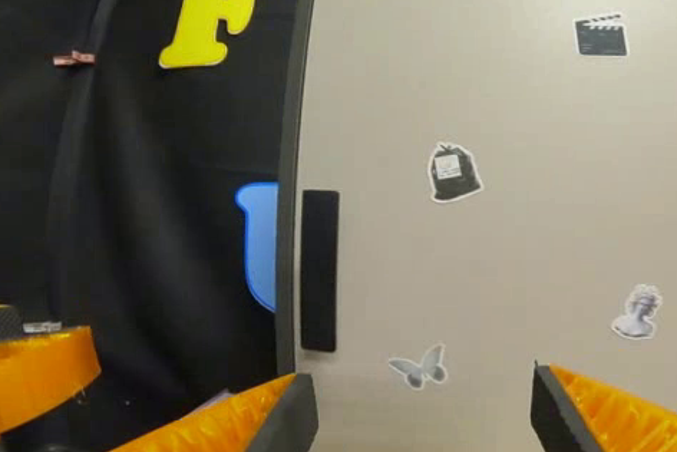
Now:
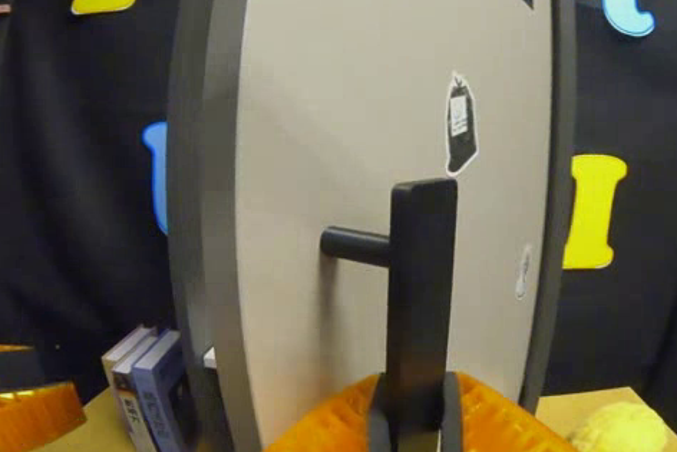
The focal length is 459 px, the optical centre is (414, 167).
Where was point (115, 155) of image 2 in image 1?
[205, 214]
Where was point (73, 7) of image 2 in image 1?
[161, 61]
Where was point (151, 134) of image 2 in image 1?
[245, 195]
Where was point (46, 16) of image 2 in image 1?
[132, 67]
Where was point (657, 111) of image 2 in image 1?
out of view
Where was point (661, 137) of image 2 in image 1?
out of view
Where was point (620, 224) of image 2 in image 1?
out of view
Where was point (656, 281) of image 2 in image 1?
out of view
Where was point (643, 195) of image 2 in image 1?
out of view
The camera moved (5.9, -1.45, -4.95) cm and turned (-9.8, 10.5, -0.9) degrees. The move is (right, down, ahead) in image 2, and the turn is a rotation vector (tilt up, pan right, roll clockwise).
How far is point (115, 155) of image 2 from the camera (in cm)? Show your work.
In image 1: (205, 214)
Lens distortion: too large to triangulate
Depth ≈ 85.8 cm
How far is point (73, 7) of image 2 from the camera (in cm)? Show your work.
In image 1: (161, 61)
Lens distortion: too large to triangulate
Depth ≈ 80.8 cm
